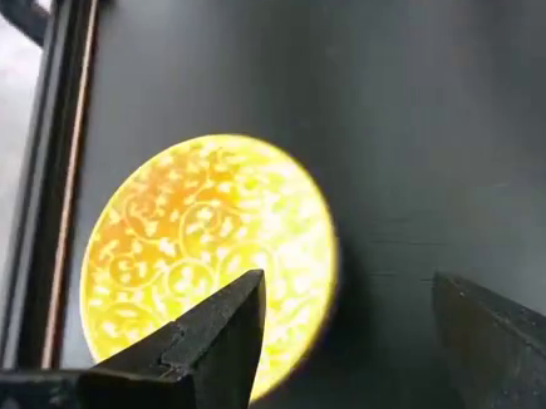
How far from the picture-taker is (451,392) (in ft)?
0.560

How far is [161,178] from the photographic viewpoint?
0.675 feet

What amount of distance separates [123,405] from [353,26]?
0.248m

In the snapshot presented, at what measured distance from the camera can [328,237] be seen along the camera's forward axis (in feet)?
0.502

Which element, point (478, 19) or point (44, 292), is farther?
point (44, 292)

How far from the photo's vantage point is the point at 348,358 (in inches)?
7.56

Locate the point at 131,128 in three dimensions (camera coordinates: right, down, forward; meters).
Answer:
(-0.097, -0.052, 0.293)

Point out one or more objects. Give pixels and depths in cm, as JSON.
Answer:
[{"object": "bowl", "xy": [203, 250], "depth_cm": 22.5}]

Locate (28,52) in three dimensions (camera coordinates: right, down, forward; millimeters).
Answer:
(-1047, -655, 1871)

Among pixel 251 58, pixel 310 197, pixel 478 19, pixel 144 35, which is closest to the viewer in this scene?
pixel 310 197

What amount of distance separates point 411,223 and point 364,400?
0.287ft

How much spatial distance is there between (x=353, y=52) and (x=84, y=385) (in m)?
0.239

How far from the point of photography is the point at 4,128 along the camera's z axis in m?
1.778

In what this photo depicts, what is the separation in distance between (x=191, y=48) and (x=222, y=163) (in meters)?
0.132

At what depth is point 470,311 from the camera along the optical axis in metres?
0.081

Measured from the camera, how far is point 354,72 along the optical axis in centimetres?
23.6

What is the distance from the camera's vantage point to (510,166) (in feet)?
0.614

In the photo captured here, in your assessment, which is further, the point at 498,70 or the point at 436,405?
the point at 498,70
